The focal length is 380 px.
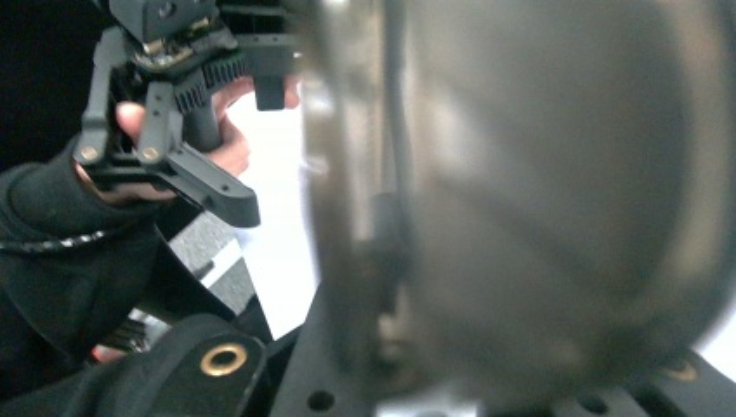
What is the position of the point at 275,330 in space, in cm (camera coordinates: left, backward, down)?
(6.2, -25.5, 8.3)

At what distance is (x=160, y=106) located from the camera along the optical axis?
172mm

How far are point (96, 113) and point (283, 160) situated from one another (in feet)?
0.622

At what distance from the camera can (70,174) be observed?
24.2cm

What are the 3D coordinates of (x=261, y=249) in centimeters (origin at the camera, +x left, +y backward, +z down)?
(8.5, -30.4, 3.3)

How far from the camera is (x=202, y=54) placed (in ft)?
0.597

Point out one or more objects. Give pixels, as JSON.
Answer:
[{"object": "case", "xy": [537, 200]}]

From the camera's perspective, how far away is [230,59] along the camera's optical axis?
0.192m

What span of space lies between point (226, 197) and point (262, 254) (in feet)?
0.463

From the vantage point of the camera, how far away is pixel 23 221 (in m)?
0.260

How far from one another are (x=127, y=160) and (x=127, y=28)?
0.059 meters

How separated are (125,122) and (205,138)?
53 millimetres

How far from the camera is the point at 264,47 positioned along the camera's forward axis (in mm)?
204

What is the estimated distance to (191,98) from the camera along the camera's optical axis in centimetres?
18.7

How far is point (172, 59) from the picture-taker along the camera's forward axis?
17.4 cm
